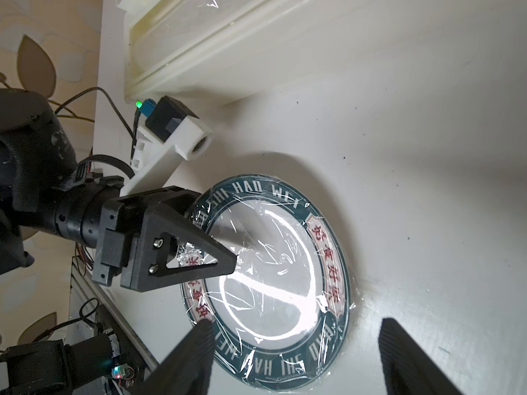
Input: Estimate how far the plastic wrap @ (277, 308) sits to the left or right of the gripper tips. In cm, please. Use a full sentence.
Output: The left-right offset of the plastic wrap @ (277, 308) with respect to the end effector is 1.4 cm left.
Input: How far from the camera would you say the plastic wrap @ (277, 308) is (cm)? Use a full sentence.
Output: Looking through the camera, the plastic wrap @ (277, 308) is about 22.8 cm away.
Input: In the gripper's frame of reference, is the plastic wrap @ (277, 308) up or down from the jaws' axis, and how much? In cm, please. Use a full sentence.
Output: For the arm to point straight at the plastic wrap @ (277, 308), its up/down shift in gripper coordinates is 10.2 cm down.
